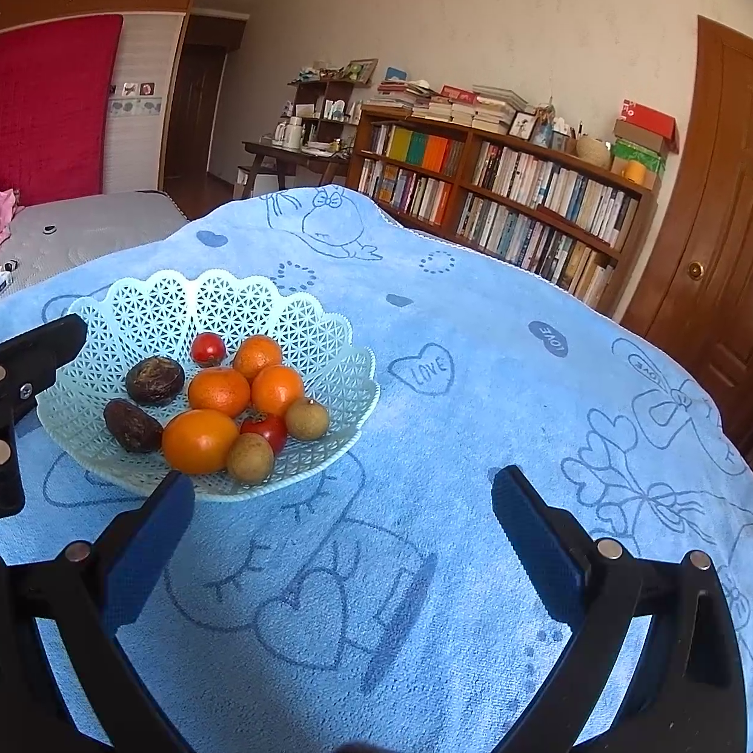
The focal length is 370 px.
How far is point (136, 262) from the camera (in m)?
0.309
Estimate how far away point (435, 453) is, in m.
0.255
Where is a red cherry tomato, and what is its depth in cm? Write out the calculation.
Pixel: (271, 426)
Edge pixels: (249, 418), (285, 441)
Apparent size = √((285 − 249)² + (441 − 418)²) = 43 px
Actual size ≈ 2.5 cm
Depth = focal length × actual size / apparent size = 370 × 2.5 / 43 = 21.5 cm
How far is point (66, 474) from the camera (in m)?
0.169
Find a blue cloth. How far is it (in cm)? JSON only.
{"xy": [364, 601], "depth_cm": 15.9}
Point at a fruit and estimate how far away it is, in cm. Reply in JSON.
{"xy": [196, 442], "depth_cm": 18.1}
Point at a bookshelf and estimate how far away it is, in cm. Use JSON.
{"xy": [540, 209], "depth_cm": 125.6}
